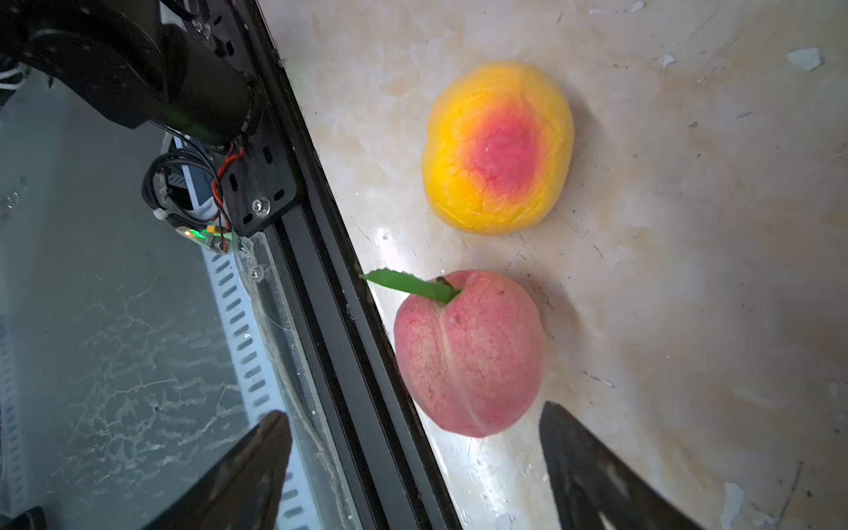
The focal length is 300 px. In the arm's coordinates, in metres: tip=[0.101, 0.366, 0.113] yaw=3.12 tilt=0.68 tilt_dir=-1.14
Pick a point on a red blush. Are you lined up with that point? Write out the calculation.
Red blush: at (498, 149)
Where the gripper would land, going straight down: (443, 394)
Offset right in the picture ≈ 0.026 m
Offset up in the picture ≈ 0.096 m
Picture right, in the arm's axes = (cos(yaw), sin(yaw)) = (cos(3.12), sin(3.12)) = (-1.000, 0.022)
Picture up, in the arm's axes = (-sin(yaw), cos(yaw)) = (-0.022, -1.000)
Move = offset right × picture right + offset up × picture up = 0.026 × (-1.000, 0.022) + 0.096 × (-0.022, -1.000) = (-0.028, -0.095) m
Goal = tip + move = (0.101, 0.366) + (-0.028, -0.095) = (0.073, 0.271) m
Length of the move = √((-0.028)² + (-0.095)²) = 0.099 m
Lined up (within 0.02 m)? 0.099 ≥ 0.02, so no
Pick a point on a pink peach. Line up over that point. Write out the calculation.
Pink peach: at (468, 356)
Where the gripper would land, going straight down: (443, 394)
Offset right in the picture ≈ 0.012 m
Offset up in the picture ≈ 0.016 m
Picture right, in the arm's axes = (cos(yaw), sin(yaw)) = (cos(3.12), sin(3.12)) = (-1.000, 0.022)
Picture up, in the arm's axes = (-sin(yaw), cos(yaw)) = (-0.022, -1.000)
Move = offset right × picture right + offset up × picture up = 0.012 × (-1.000, 0.022) + 0.016 × (-0.022, -1.000) = (-0.012, -0.016) m
Goal = tip + move = (0.101, 0.366) + (-0.012, -0.016) = (0.089, 0.350) m
Length of the move = √((-0.012)² + (-0.016)²) = 0.02000 m
Lined up before moving (within 0.02 m)? 0.02000 ≥ 0.02, so no
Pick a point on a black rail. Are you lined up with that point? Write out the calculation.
Black rail: at (348, 320)
Where the gripper would land, going straight down: (443, 394)
Offset right in the picture ≈ -0.091 m
Offset up in the picture ≈ 0.023 m
Picture right, in the arm's axes = (cos(yaw), sin(yaw)) = (cos(3.12), sin(3.12)) = (-1.000, 0.022)
Picture up, in the arm's axes = (-sin(yaw), cos(yaw)) = (-0.022, -1.000)
Move = offset right × picture right + offset up × picture up = -0.091 × (-1.000, 0.022) + 0.023 × (-0.022, -1.000) = (0.090, -0.025) m
Goal = tip + move = (0.101, 0.366) + (0.090, -0.025) = (0.191, 0.341) m
Length of the move = √(0.090² + (-0.025)²) = 0.093 m
Lined up (within 0.02 m)? 0.093 ≥ 0.02, so no
